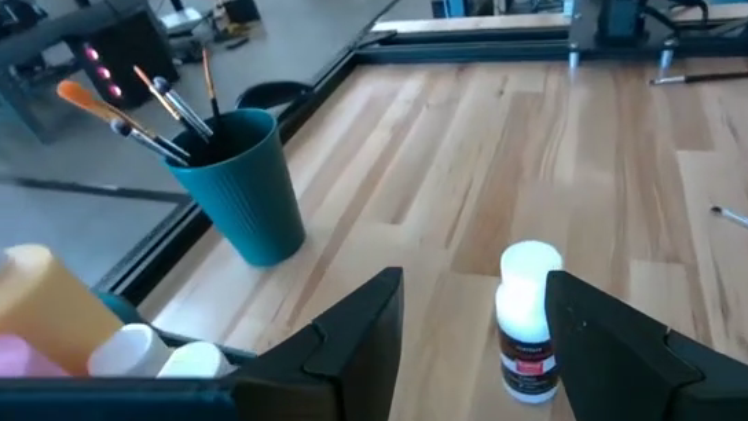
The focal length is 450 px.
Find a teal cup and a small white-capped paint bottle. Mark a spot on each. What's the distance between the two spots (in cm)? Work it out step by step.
Teal cup: pixel (235, 182), depth ≈ 30.0 cm
Small white-capped paint bottle: pixel (532, 257), depth ≈ 19.8 cm
Offset in the image plane ≈ 18.3 cm
Depth offset = 30.0 - 19.8 = 10.2 cm
Total distance = sqrt(offset in the image plane^2 + depth offset^2) = sqrt(18.3^2 + 10.2^2) = 21.0 cm
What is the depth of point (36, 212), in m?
2.095
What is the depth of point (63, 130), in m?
2.800
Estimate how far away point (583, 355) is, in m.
0.084
